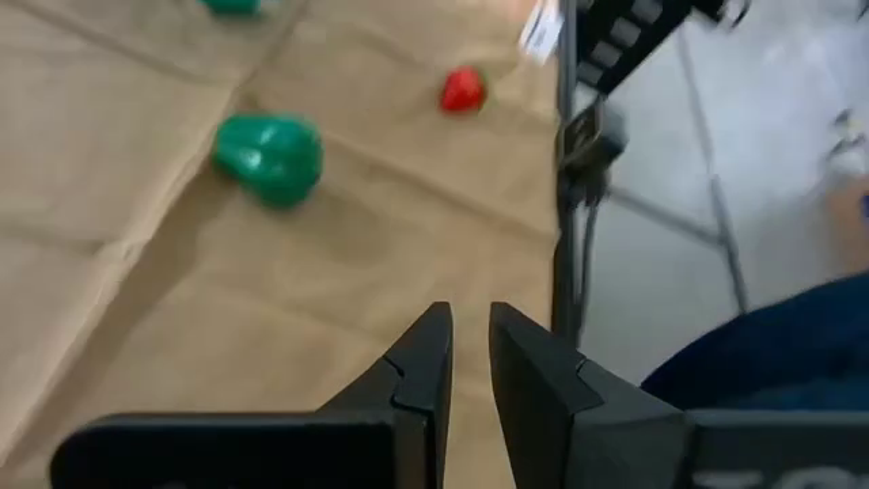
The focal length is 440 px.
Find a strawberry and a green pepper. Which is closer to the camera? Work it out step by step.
Strawberry: pixel (463, 95), depth ≈ 32.6 cm
Green pepper: pixel (266, 144), depth ≈ 22.1 cm
Compare the depths: 22.1 < 32.6
Answer: green pepper
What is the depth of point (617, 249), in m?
1.67
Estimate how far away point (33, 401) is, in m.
0.17
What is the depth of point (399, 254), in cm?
26.3
